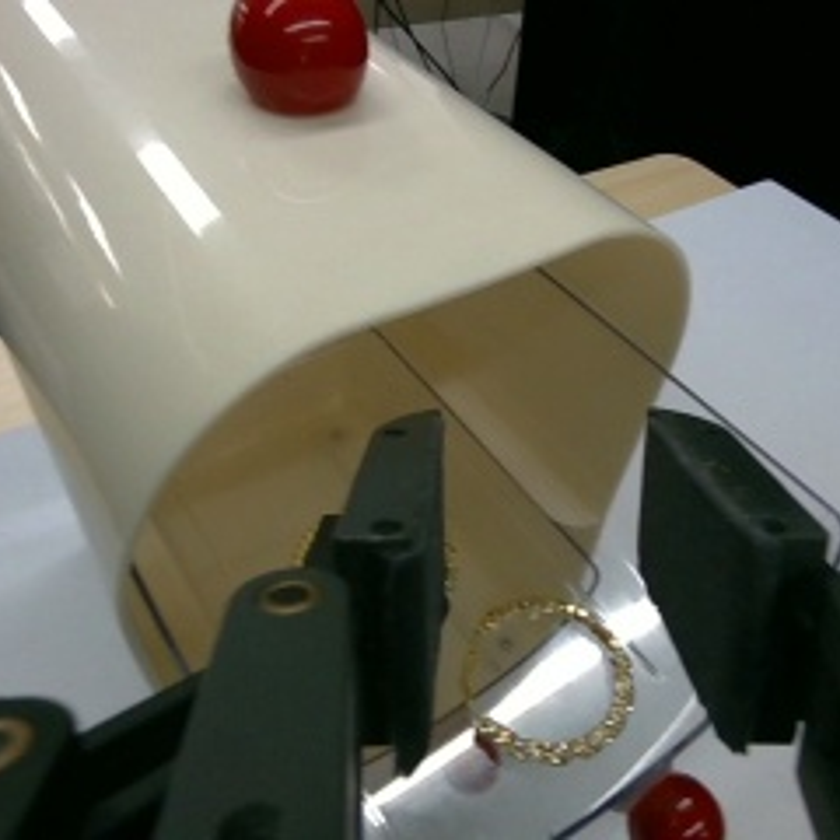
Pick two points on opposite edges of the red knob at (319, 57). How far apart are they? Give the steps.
Actual span ≈ 2.3 cm
Edge pixels: (236, 57), (365, 57)
Apparent span = 365 - 236 = 129 px
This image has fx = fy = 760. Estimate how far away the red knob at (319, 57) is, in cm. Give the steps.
Depth = focal length · actual span / apparent span = 760 · 2.3 / 129 = 13.6 cm
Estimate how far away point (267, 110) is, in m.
0.14
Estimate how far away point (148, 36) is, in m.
0.16
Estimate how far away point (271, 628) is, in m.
0.07
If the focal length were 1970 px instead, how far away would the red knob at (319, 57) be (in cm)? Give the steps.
Depth = focal length · actual span / apparent span = 1970 · 2.3 / 129 = 35.1 cm
